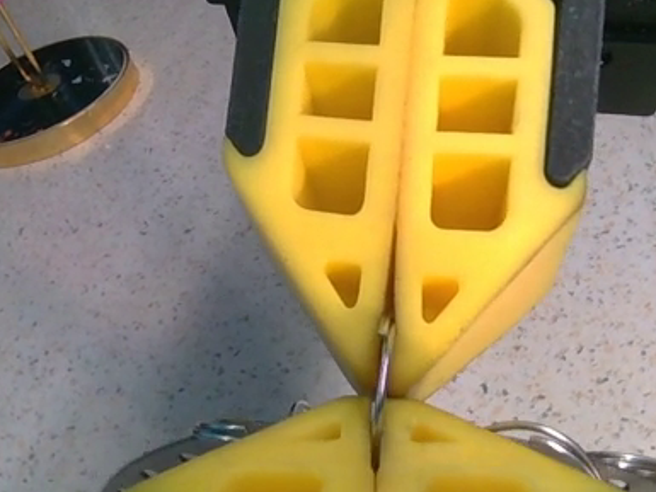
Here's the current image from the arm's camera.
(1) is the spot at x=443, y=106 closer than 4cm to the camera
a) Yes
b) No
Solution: b)
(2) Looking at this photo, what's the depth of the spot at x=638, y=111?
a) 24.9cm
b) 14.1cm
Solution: b)
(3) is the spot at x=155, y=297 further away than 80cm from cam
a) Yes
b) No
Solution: b)
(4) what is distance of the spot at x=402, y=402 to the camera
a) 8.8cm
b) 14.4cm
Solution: a)
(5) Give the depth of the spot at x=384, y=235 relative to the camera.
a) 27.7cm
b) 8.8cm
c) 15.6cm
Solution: b)
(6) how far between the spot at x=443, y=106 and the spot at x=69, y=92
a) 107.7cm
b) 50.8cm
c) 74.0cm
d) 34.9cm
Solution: b)
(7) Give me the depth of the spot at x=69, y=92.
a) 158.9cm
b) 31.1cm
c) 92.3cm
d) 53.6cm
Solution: d)
